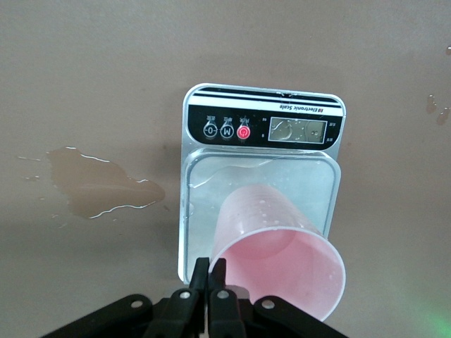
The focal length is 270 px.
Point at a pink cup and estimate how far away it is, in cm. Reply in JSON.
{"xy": [276, 253], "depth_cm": 22.6}
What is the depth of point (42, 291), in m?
0.29
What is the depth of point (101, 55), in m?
0.22
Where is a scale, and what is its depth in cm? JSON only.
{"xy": [248, 135], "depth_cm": 24.3}
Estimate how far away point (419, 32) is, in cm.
25.6
